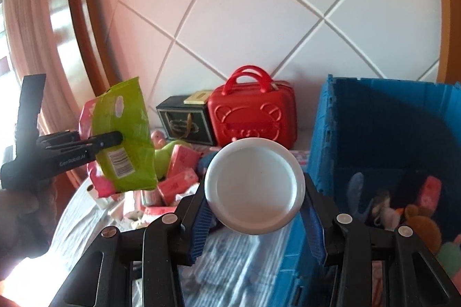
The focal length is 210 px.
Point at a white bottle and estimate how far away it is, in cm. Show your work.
Pixel: (254, 186)
Endpoints: (204, 186), (305, 186)
Size in pixels = 305 − 204 = 101 px
Actual size ≈ 4.6 cm
Depth = focal length × actual size / size in pixels = 210 × 4.6 / 101 = 9.6 cm
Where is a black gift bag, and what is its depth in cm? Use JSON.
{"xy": [184, 121], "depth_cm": 84.3}
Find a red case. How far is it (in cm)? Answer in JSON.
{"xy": [253, 119], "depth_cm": 69.9}
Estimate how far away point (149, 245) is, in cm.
6.0
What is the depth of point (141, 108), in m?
0.255
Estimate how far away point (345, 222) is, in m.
0.073
